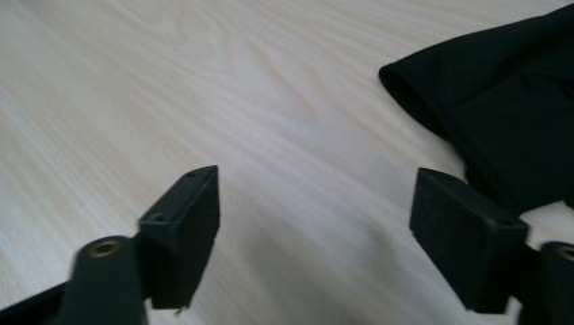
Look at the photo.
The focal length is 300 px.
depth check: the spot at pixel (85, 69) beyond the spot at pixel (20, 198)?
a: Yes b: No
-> a
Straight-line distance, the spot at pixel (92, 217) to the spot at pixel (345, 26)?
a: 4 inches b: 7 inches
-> b
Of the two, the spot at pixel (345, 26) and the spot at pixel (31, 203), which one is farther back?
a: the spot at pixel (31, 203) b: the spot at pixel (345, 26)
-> b
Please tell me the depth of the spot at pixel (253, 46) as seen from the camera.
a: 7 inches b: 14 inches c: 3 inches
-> a
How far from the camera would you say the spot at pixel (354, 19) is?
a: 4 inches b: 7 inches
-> b
